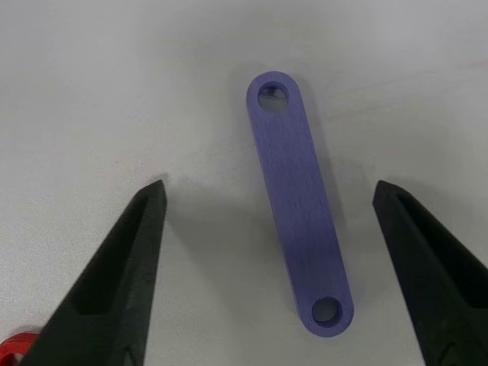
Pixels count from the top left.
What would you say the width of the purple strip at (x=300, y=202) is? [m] 0.019m
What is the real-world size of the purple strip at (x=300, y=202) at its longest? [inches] 3.5in
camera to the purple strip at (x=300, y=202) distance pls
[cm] 12.4cm
